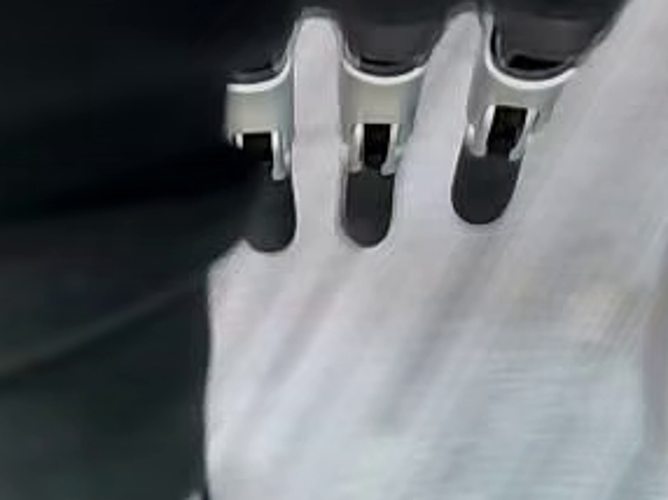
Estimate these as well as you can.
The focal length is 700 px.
depth of point (x=503, y=244)
(Unit: mm) Answer in JSON.
Answer:
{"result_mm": 631}
Next, the distance between point (x=440, y=325) and point (x=407, y=367). (Unit: mm) Answer in JSON.
Answer:
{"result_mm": 49}
depth of point (x=239, y=396)
(Unit: mm) Answer in JSON.
Answer:
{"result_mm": 700}
Find the distance between point (x=440, y=325) and the camera. (Unit: mm) Answer in JSON.
Answer:
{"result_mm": 636}
If I'm looking through this camera, how far away is point (x=342, y=318), in mm? Answer in JSON.
Answer:
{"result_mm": 677}
Distance, point (x=239, y=396) to point (x=342, y=318), in mm? Answer in JSON.
Answer:
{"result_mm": 132}
Point (x=657, y=66) is how far from the camera, in mm? Answer in JSON.
Answer:
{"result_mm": 613}
